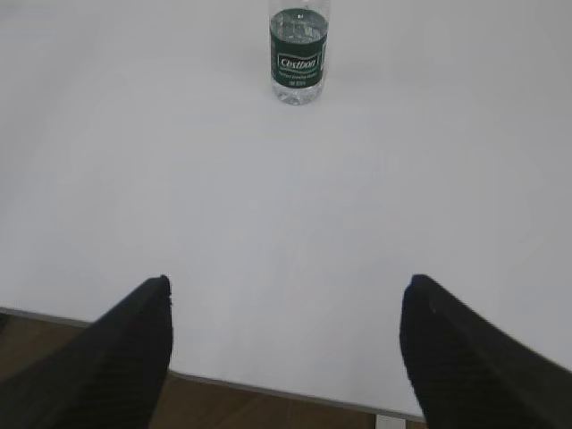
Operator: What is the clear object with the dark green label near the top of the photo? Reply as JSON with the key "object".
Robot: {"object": "bottle"}
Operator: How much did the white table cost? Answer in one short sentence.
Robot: I can't tell the table's price from this photo.
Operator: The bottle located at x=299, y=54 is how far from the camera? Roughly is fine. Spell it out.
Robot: forty-one centimetres
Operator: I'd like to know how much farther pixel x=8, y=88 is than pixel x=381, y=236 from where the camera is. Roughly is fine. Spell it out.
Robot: eleven centimetres
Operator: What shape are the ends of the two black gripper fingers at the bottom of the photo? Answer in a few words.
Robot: Rounded, blunt tips
